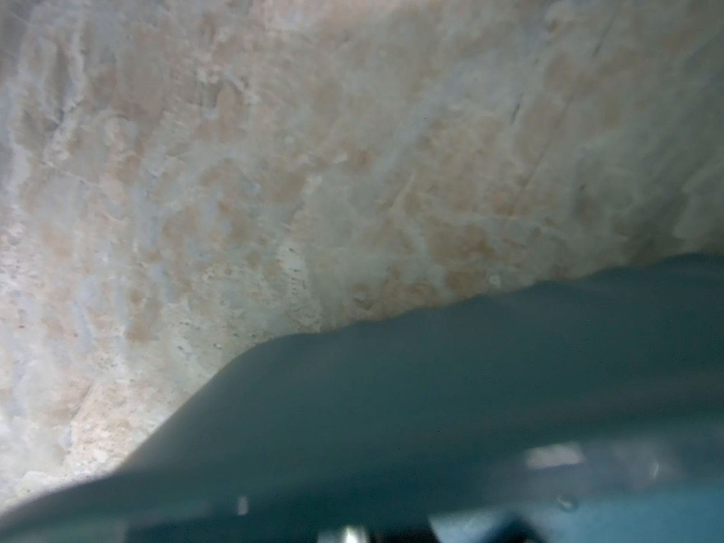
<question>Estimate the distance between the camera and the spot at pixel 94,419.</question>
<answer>~9.7 cm</answer>
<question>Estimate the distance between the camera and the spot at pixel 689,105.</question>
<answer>~8.1 cm</answer>
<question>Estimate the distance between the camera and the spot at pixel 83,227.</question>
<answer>~8.5 cm</answer>
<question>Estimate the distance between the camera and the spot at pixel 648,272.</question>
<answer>~8.7 cm</answer>
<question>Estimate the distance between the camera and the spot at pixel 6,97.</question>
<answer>~7.8 cm</answer>
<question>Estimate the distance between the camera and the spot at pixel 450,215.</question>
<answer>~8.6 cm</answer>
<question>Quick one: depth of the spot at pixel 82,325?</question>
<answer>~9.1 cm</answer>
